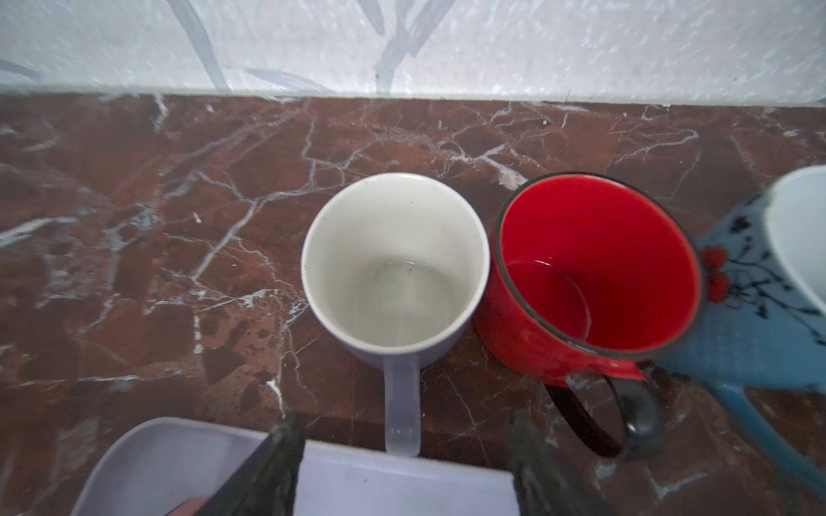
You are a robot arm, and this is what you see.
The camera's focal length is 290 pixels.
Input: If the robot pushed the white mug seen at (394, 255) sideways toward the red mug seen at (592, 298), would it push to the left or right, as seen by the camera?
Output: right
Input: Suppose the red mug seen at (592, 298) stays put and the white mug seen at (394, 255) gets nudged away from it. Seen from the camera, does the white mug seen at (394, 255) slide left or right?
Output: left
